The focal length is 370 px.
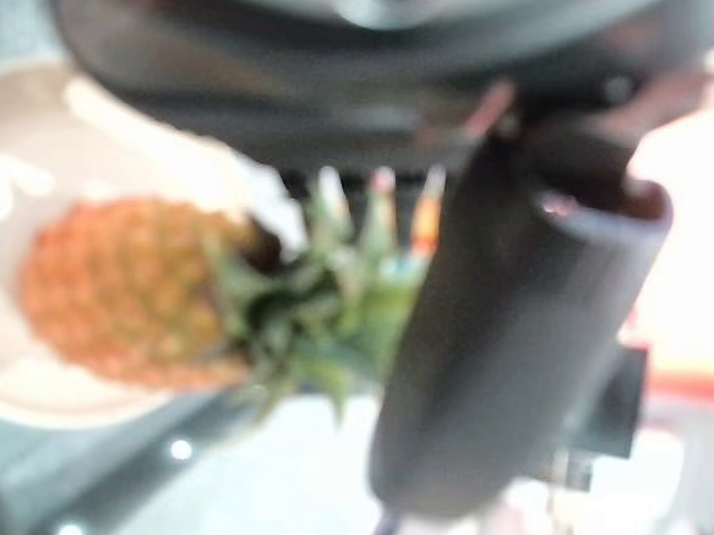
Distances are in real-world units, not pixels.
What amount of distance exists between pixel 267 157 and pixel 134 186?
0.164 metres

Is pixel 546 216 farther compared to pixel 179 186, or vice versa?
pixel 179 186

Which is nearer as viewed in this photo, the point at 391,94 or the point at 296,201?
the point at 391,94

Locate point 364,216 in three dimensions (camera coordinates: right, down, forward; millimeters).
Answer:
(2, -16, 118)

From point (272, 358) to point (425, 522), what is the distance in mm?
64

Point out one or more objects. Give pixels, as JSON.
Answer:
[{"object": "pineapple", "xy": [132, 290]}]

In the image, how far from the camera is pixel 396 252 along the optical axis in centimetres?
12.7

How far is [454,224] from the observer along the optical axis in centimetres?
5.9

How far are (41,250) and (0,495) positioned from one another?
10.6 cm

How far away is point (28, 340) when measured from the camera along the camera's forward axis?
0.167 meters

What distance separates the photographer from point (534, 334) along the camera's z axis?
0.173 ft

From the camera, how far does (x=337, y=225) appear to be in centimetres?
11.8

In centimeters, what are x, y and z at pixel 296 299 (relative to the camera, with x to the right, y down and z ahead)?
(-1.9, 1.1, 11.9)

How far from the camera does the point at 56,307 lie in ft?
0.500

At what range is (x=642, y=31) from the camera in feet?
0.123

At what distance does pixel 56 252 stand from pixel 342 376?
4.99 inches

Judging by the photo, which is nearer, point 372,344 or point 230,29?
point 230,29

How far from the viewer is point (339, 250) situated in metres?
0.119
